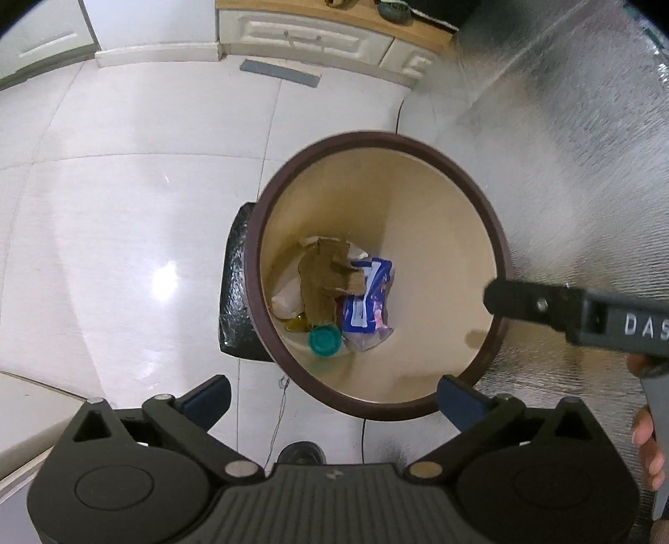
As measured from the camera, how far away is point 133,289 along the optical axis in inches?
24.95

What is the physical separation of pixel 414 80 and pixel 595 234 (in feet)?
2.829

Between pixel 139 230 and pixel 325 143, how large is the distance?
2.043 feet

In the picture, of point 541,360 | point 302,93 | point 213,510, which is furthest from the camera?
point 302,93

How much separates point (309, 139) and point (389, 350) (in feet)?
2.075

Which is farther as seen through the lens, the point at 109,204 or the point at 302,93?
the point at 302,93

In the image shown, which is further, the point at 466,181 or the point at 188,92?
the point at 188,92

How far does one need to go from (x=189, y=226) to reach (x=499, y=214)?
2.146 feet

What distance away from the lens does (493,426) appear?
7.5 cm

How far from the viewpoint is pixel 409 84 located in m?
0.824

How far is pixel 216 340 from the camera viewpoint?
0.680m

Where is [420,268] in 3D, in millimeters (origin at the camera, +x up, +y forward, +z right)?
(50, 399, 115)

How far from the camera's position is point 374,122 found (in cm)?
80.6

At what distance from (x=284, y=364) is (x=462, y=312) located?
0.681ft

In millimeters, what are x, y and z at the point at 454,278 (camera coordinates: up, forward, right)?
(31, 341, 139)

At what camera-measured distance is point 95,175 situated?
0.607 metres

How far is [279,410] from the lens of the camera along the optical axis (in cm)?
70.5

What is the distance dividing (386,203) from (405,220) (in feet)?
0.114

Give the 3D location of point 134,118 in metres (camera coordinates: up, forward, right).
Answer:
(0.534, 0.635, -0.568)

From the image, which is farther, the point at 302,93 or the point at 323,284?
the point at 302,93

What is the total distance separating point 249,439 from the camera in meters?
0.683

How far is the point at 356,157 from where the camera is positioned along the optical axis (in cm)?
26.2

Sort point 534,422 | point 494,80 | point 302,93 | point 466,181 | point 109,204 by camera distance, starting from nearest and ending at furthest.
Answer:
point 534,422 → point 466,181 → point 494,80 → point 109,204 → point 302,93
